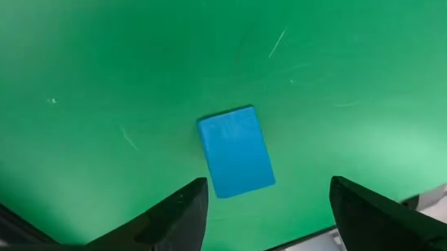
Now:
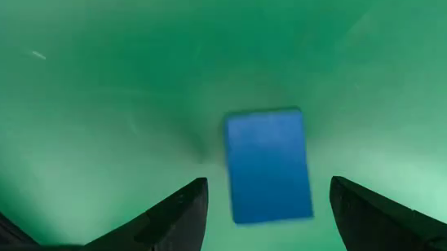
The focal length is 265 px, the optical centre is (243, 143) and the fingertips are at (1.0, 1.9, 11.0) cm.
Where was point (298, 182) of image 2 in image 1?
[262, 162]
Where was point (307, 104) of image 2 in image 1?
[259, 102]
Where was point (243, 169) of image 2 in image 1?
[218, 158]
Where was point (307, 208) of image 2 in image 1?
[271, 178]
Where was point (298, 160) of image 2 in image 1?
[259, 145]
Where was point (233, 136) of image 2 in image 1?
[206, 134]
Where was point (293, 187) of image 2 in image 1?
[258, 166]
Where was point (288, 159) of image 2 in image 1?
[251, 145]
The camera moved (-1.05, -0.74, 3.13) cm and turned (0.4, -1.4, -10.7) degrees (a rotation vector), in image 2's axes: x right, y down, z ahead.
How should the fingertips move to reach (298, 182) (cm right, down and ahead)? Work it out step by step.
Match in image 1: (262, 162)
Lens distortion: small
With the camera's turn undone = (262, 162) rotated by (-0.4, 1.4, 10.7) degrees = (264, 168)
Parallax in x = 264 - 298 = -34 px
Pixels from centre = 264 - 243 = 21 px
Depth = (focal length · move right - pixels from centre · move ahead) / parallax = (265 · (-1.05) - 21 · 3.13) / (-34) = (-278.25 - 65.73) / (-34) = -343.98 / (-34) = 10.1 cm
Right of the camera = (x - centre x) · depth / focal length = (298 - 243) · 10.1 / 265 = 2.1 cm
Down from the camera = (y - centre y) · depth / focal length = (182 - 143) · 10.1 / 265 = 1.5 cm
Offset = (right, down, depth) - fingertips = (2.1, 1.5, 10.1) - (1.0, 1.9, 11.0) = (1.1, -0.4, -0.9) cm
If I closed now, would that point be between the fingertips? yes
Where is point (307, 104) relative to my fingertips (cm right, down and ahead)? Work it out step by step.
Match in image 1: (259, 102)
Lens distortion: small
With the camera's turn undone = (259, 102) rotated by (-0.4, 1.4, 10.7) degrees = (273, 108)
Parallax in x = 273 - 307 = -34 px
Pixels from centre = 273 - 243 = 30 px
Depth = (focal length · move right - pixels from centre · move ahead) / parallax = (265 · (-1.05) - 30 · 3.13) / (-34) = (-278.25 - 93.9) / (-34) = -372.15 / (-34) = 10.9 cm
Right of the camera = (x - centre x) · depth / focal length = (307 - 243) · 10.9 / 265 = 2.6 cm
Down from the camera = (y - centre y) · depth / focal length = (104 - 143) · 10.9 / 265 = -1.6 cm
Offset = (right, down, depth) - fingertips = (2.6, -1.6, 10.9) - (1.0, 1.9, 11.0) = (1.6, -3.5, -0.1) cm
If I closed now, would that point be between the fingertips? no
